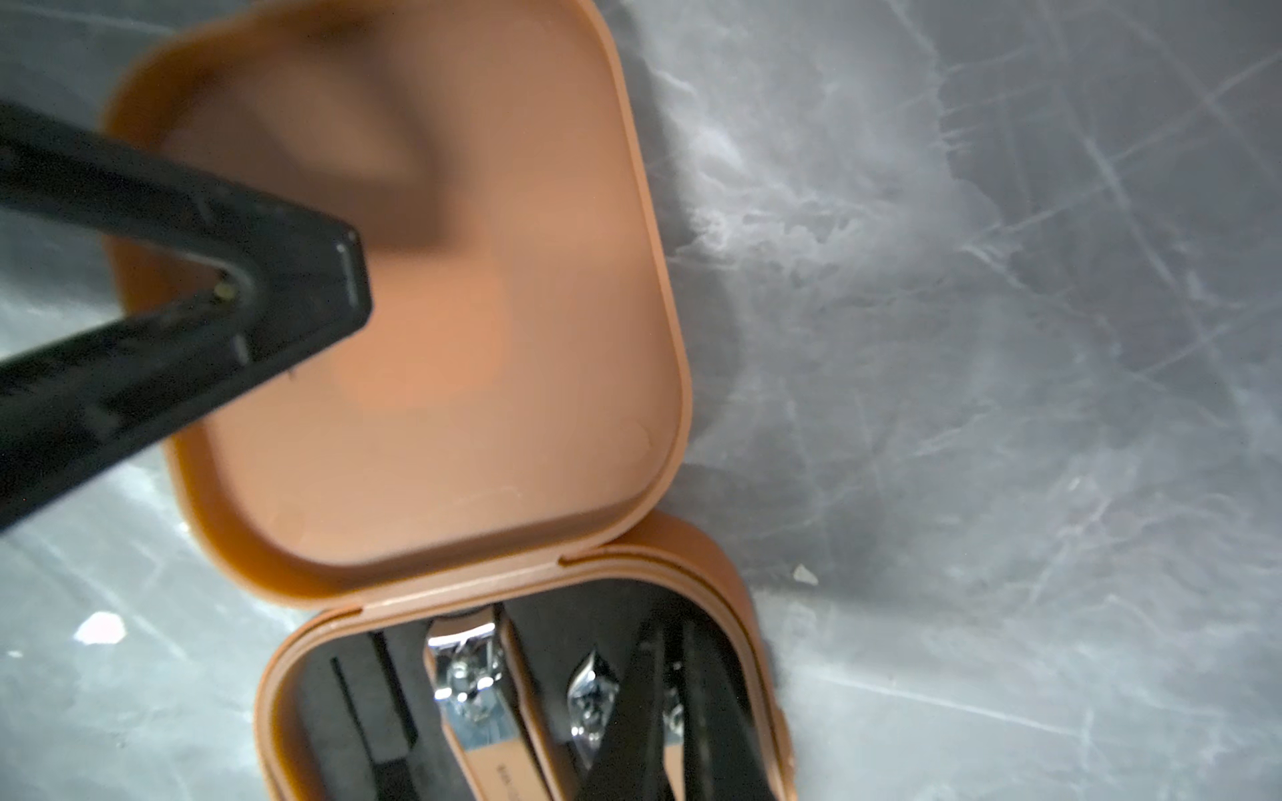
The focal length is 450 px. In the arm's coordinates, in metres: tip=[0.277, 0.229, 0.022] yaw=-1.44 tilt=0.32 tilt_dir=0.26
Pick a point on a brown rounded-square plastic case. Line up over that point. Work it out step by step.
Brown rounded-square plastic case: pixel (666, 555)
Spot straight below the gripper: (657, 608)
Offset right in the image ≈ 0.002 m
Offset up in the image ≈ 0.020 m
Image right, in the arm's axes = (cos(yaw), sin(yaw)) = (cos(-1.44), sin(-1.44)) = (0.130, -0.991)
Image up, in the arm's axes = (-sin(yaw), cos(yaw)) = (0.991, 0.130)
Move = offset right · image right + offset up · image up = 0.002 · (0.130, -0.991) + 0.020 · (0.991, 0.130) = (0.020, 0.001) m
New position = tip + move = (0.277, 0.229) + (0.020, 0.001) = (0.297, 0.230) m
Length of the move = √(0.020² + 0.001²) = 0.02002 m
Already lined up (within 0.02 m)? 0.02002 ≥ 0.02, so no
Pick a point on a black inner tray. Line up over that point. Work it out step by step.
Black inner tray: pixel (361, 693)
Spot straight below the gripper: (657, 608)
Offset right in the image ≈ -0.066 m
Offset up in the image ≈ -0.012 m
Image right, in the arm's axes = (cos(yaw), sin(yaw)) = (cos(-1.44), sin(-1.44)) = (0.130, -0.991)
Image up, in the arm's axes = (-sin(yaw), cos(yaw)) = (0.991, 0.130)
Move = offset right · image right + offset up · image up = -0.066 · (0.130, -0.991) + (-0.012) · (0.991, 0.130) = (-0.020, 0.064) m
New position = tip + move = (0.277, 0.229) + (-0.020, 0.064) = (0.257, 0.293) m
Length of the move = √((-0.020)² + 0.064²) = 0.067 m
Already lined up (within 0.02 m)? 0.067 ≥ 0.02, so no
